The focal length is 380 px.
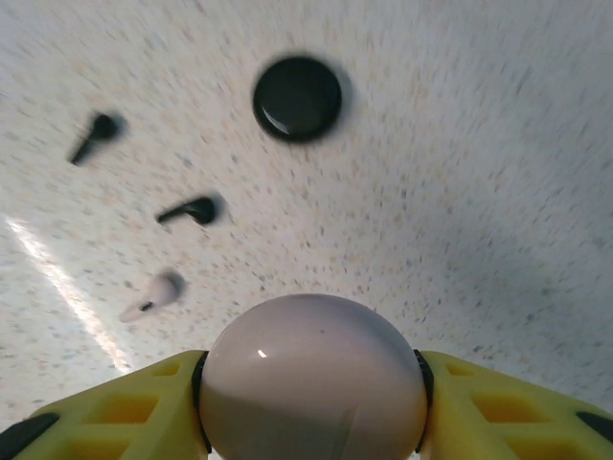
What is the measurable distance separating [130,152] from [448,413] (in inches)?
8.01

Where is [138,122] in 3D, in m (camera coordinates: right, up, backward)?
(-0.095, 0.063, -0.209)

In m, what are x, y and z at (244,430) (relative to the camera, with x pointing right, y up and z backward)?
(-0.013, -0.039, -0.074)

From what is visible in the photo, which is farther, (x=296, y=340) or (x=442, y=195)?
(x=442, y=195)

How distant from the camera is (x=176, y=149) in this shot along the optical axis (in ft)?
0.688

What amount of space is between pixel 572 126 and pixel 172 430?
0.261 metres

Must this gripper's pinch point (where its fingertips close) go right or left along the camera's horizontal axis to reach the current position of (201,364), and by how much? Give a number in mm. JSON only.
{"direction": "left", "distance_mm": 25}

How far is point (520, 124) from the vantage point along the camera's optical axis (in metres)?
0.221

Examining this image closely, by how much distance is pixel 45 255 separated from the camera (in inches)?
7.97

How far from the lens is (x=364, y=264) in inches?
8.34

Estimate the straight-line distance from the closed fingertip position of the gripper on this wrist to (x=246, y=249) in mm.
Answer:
124

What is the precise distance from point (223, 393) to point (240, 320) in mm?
15

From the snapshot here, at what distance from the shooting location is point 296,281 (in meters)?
0.209

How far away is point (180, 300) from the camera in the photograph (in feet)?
0.674

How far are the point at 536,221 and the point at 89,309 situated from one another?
0.847 ft

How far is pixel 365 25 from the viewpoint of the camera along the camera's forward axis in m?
0.219

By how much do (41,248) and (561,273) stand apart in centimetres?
29.5

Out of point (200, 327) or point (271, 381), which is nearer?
point (271, 381)

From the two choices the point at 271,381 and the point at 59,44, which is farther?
the point at 59,44

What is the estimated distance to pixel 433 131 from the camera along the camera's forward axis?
0.218 m

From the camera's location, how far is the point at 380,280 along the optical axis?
8.34 inches

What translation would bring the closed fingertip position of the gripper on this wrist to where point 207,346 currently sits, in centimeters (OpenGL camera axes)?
(-5.6, -2.7, -11.2)

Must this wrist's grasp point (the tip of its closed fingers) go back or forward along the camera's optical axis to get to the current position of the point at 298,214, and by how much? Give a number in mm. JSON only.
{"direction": "forward", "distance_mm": 118}

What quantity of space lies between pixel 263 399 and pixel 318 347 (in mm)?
15

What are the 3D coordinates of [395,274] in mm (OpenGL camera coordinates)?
(49, -23, -213)
